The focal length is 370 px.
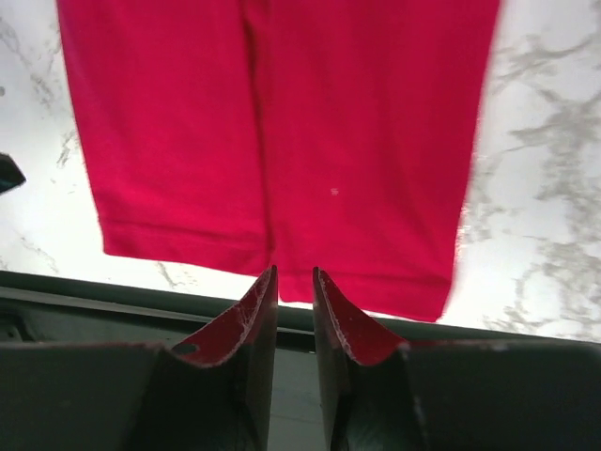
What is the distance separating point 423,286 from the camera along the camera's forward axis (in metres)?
0.201

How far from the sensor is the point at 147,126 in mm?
209

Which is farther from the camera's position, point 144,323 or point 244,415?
point 144,323

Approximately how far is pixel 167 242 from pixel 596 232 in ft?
0.774

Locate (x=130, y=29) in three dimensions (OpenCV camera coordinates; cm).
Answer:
(-8.6, -10.1, 18.7)

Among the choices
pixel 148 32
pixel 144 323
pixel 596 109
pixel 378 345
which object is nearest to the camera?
pixel 378 345

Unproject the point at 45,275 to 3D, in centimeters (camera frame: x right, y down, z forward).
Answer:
(-20.5, 4.0, 29.4)

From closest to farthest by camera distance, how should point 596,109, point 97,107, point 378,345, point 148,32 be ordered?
point 378,345 → point 596,109 → point 148,32 → point 97,107

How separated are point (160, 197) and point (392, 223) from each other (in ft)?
0.458

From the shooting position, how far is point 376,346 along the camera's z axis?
0.074 meters

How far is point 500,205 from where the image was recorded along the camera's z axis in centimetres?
18.0

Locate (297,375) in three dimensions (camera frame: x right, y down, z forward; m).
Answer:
(-0.001, 0.107, 0.263)

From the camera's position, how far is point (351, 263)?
0.209 m

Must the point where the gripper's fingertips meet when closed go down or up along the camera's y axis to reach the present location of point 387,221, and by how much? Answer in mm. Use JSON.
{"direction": "up", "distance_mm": 23}

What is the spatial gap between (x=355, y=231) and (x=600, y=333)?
0.141 m

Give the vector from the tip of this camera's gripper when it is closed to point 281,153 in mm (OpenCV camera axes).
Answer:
(-7, -59, 45)

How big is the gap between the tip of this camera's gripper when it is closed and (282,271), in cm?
7.2

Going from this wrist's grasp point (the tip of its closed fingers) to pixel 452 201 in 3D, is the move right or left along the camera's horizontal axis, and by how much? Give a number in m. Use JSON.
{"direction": "right", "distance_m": 0.079}

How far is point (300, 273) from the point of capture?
0.718 feet

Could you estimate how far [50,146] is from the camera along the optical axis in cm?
23.8

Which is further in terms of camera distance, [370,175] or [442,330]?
[442,330]

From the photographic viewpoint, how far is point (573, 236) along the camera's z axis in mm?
178

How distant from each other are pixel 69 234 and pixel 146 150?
0.349 feet

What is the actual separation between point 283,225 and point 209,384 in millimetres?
158

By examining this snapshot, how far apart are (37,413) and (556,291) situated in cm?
22.5

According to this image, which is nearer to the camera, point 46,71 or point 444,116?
point 444,116

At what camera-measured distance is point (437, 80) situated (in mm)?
162
